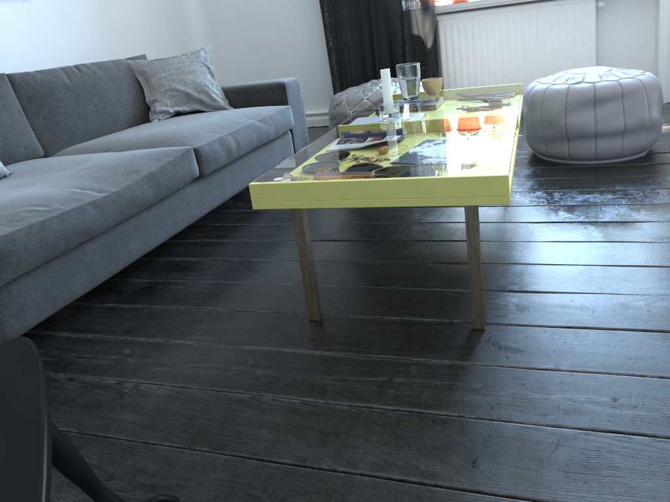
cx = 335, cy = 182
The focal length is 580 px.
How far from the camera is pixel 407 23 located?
389 centimetres

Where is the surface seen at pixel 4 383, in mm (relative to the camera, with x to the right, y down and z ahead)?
(-388, 236, 677)

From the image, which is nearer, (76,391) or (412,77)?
(76,391)

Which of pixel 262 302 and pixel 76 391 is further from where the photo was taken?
pixel 262 302

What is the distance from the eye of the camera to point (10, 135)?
2.28 metres

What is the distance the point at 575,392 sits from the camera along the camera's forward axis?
1.12 metres

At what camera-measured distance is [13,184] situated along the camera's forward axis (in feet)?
6.05

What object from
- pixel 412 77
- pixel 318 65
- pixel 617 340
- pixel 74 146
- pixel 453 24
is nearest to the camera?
pixel 617 340

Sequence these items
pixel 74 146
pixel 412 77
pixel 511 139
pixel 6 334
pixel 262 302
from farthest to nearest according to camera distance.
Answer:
pixel 511 139, pixel 74 146, pixel 412 77, pixel 262 302, pixel 6 334

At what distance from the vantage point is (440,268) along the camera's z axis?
1.73 m

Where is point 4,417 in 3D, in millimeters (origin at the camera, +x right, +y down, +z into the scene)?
(-346, 247, 604)

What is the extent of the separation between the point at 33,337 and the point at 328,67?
3.05m

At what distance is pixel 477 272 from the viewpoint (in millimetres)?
1331

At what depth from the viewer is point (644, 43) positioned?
368cm

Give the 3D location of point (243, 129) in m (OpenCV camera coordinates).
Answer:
(-0.40, -0.24, 2.55)

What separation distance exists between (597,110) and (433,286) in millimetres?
1349

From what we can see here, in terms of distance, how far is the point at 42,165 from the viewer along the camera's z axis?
2.08 meters

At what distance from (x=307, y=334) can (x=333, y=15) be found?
9.84ft

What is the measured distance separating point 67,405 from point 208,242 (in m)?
0.96

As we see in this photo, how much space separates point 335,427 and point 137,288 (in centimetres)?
100

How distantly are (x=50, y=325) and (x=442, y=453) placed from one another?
48.7 inches

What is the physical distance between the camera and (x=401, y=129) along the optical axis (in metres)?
8.20

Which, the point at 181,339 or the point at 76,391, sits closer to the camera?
the point at 76,391
